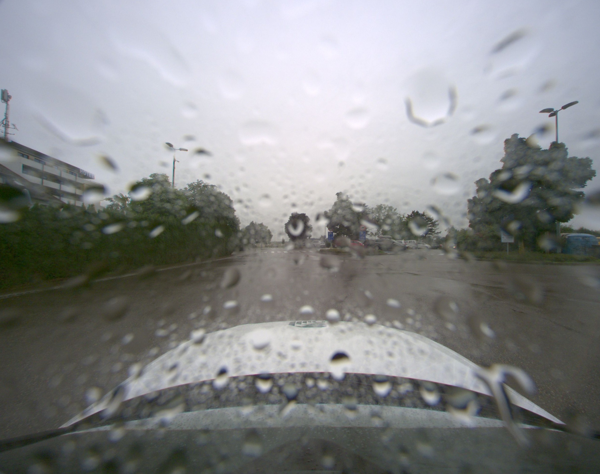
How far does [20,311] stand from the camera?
728 centimetres

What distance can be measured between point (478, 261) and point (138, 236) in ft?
64.4

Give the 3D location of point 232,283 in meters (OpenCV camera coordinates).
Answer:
(-2.44, 1.61, 7.62)

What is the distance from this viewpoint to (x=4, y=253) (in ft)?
22.7

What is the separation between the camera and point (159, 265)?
13289mm

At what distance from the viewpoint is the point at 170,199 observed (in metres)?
17.3

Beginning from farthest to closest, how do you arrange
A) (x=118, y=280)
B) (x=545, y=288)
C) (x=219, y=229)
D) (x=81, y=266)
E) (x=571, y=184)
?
(x=219, y=229) → (x=571, y=184) → (x=118, y=280) → (x=81, y=266) → (x=545, y=288)

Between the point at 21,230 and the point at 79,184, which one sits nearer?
the point at 21,230

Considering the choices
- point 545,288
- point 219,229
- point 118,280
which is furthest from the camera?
point 219,229

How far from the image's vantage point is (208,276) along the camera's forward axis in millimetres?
18011

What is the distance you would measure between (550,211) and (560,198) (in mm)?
889

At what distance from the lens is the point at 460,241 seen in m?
18.9

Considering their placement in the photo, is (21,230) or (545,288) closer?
(545,288)

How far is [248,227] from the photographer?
58.1 metres

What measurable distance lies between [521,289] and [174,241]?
16.6 meters

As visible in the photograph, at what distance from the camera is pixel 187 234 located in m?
15.8

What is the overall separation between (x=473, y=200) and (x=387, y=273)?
21.5 metres

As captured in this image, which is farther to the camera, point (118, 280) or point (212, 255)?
point (212, 255)

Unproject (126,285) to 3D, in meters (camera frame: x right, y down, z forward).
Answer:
(-8.76, 2.43, 11.03)

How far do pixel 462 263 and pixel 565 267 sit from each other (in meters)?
4.03

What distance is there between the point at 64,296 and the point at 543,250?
89.3 feet

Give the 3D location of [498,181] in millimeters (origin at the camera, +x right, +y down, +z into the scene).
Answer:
(12860, -3570, 14871)

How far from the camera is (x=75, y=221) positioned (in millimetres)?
8920
